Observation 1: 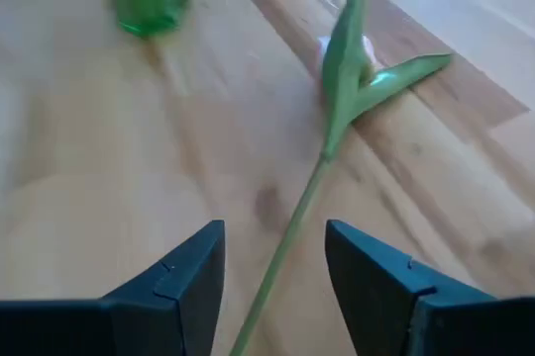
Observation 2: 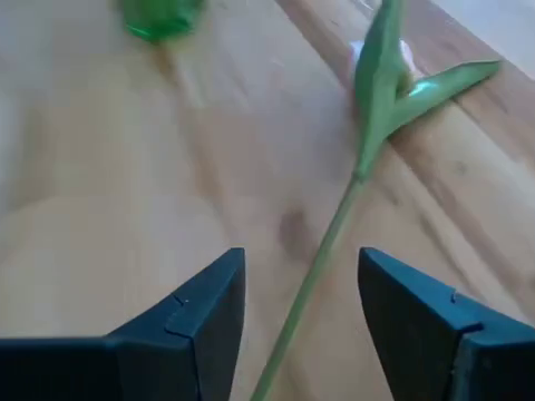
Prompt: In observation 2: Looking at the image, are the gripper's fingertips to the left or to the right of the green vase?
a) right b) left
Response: a) right

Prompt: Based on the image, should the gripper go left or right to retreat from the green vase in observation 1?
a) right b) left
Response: a) right

